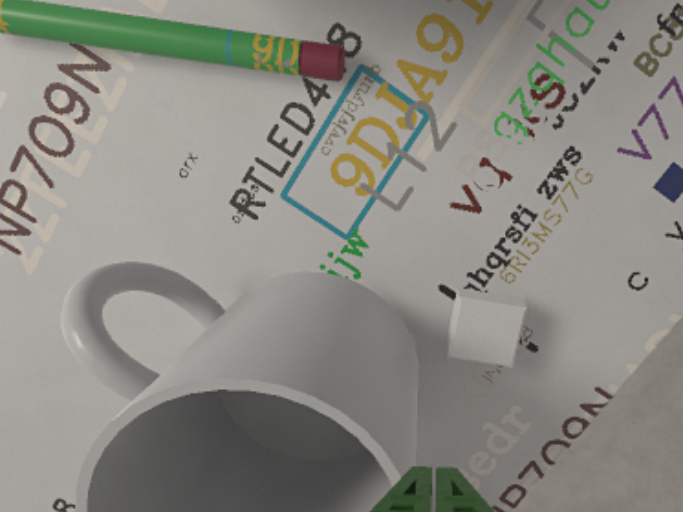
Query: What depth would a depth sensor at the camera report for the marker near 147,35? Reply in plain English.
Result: The camera's distance to the marker near 147,35 comes out to 20.6 centimeters.
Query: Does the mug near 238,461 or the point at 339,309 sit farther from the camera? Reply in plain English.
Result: In this photo, of the mug near 238,461 and the point at 339,309, the more distant one is the mug near 238,461.
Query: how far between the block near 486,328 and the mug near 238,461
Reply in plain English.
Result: The segment joining the block near 486,328 and the mug near 238,461 has a length of 11.4 centimeters.
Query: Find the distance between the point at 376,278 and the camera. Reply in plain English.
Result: The point at 376,278 has a depth from the camera of 22.7 centimeters.
